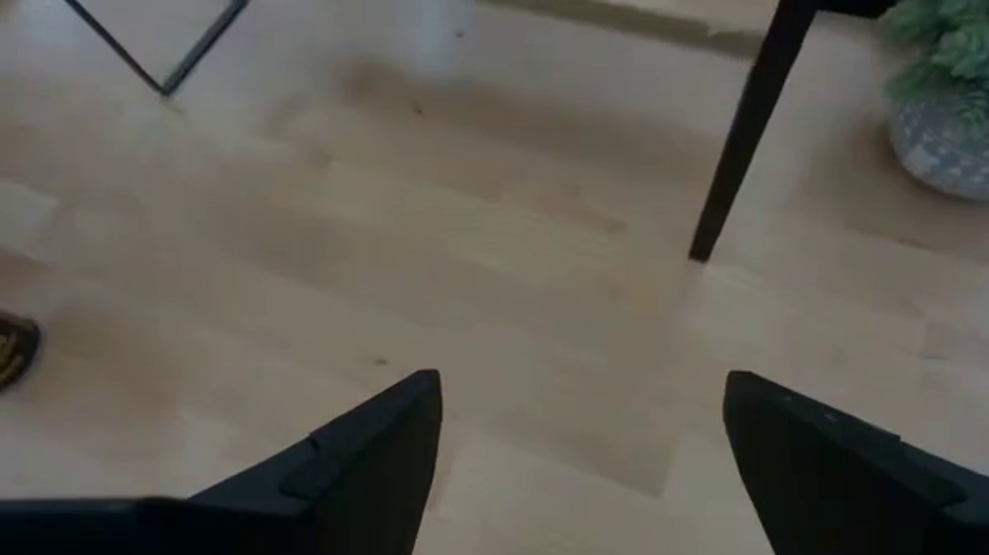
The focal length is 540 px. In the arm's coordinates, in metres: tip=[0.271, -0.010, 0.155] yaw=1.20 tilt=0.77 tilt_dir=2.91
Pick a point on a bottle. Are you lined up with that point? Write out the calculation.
Bottle: at (20, 331)
Where the gripper would land if it went straight down: (598, 469)
Gap right in the image ~ -0.325 m
Gap up in the image ~ 0.073 m
Image right, in the arm's axes = (cos(yaw), sin(yaw)) = (cos(1.20), sin(1.20)) = (0.362, 0.932)
Image up, in the arm's axes = (-sin(yaw), cos(yaw)) = (-0.932, 0.362)
Move = gap right * image right + gap up * image up = -0.325 * (0.362, 0.932) + 0.073 * (-0.932, 0.362) = (-0.186, -0.276) m
Goal = tip + move = (0.271, -0.010) + (-0.186, -0.276) = (0.085, -0.286) m
Distance to move = sqrt((-0.186)**2 + (-0.276)**2) = 0.333 m
Lined up (within 0.02 m)? 0.333 >= 0.02, so no
